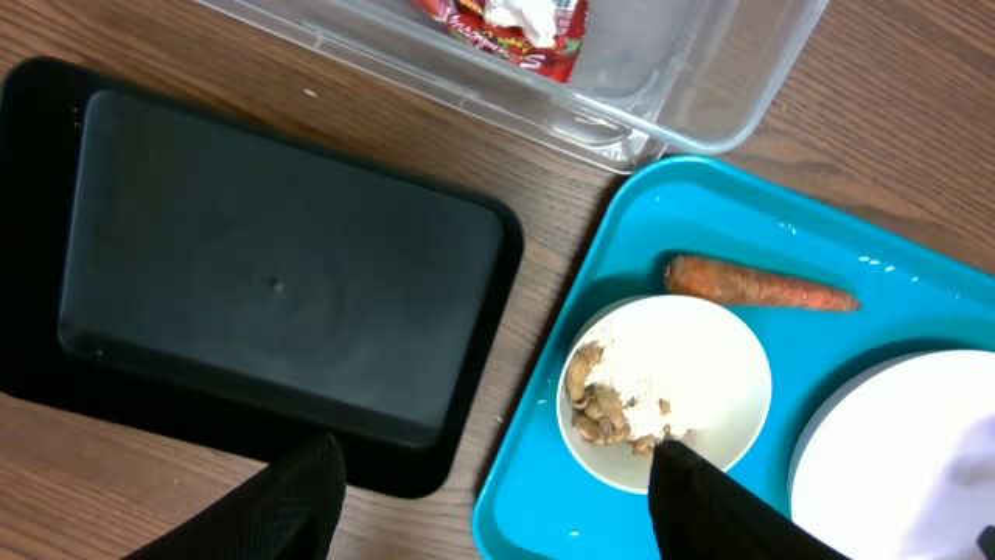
The gap between the jaw tips and the red wrapper near 502,41 is about 218 millimetres.
Relative to the camera, the white bowl near 706,349 sits at a depth of 296 millimetres.
Measured left/right from the fingertips, the black tray near 257,287 sits 148 millimetres to the left.
The along-axis distance from the fingertips to the black tray near 257,287 works out to 206 millimetres.
The left/right displacement of the white bowl near 706,349 relative to the tool tip is 123 millimetres to the right.
